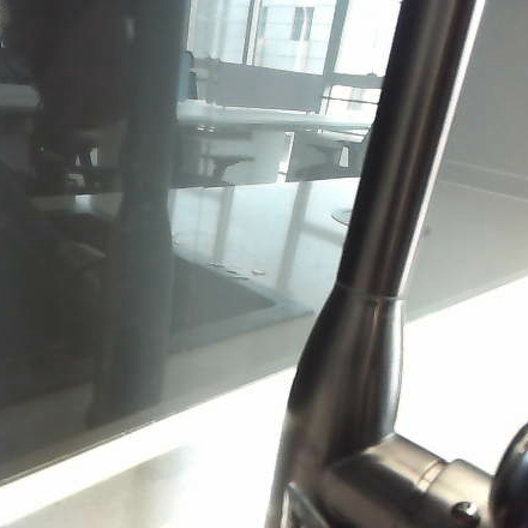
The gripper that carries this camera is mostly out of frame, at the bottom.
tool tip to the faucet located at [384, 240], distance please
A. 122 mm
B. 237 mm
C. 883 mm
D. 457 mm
A
